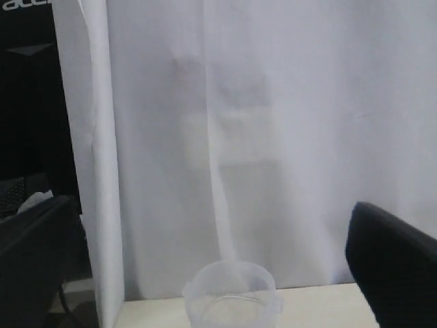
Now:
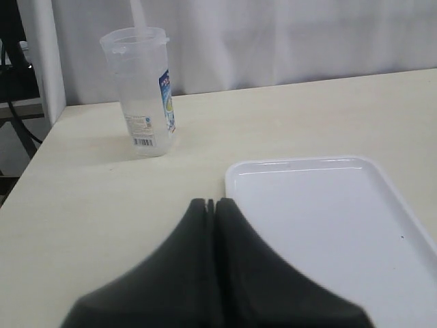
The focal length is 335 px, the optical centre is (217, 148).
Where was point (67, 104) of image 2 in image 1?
[125, 300]
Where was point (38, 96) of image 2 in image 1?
[93, 278]
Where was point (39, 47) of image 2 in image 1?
[100, 248]
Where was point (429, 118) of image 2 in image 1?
out of view
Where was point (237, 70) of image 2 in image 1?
[343, 257]
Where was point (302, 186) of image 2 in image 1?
out of view
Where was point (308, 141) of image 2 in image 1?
out of view
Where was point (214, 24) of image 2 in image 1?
[314, 207]
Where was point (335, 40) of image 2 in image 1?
out of view
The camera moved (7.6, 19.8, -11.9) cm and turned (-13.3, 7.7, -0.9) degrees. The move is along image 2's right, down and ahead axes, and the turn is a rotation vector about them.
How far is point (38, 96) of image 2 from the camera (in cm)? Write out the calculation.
In image 1: (93, 278)
Lens distortion: small
Without the rotation = (93, 278) rotated by (13.3, -7.7, 0.9) degrees = (47, 197)
Parallax in y = 197 - 96 = 101 px
Pixels from centre = 197 - 148 = 49 px
Depth = (focal length × move down - pixels from centre × move ahead) / parallax = (335 × 19.8 - 49 × (-11.9)) / 101 = (6633 - (-583.1)) / 101 = 7216.1 / 101 = 71.4 cm
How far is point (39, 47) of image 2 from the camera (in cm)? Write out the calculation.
In image 1: (100, 248)
Lens distortion: small
Without the rotation = (100, 248) rotated by (13.3, -7.7, 0.9) degrees = (52, 168)
Parallax in y = 168 - 47 = 121 px
Pixels from centre = 168 - 148 = 20 px
Depth = (focal length × move down - pixels from centre × move ahead) / parallax = (335 × 19.8 - 20 × (-11.9)) / 121 = (6633 - (-238)) / 121 = 6871 / 121 = 56.8 cm
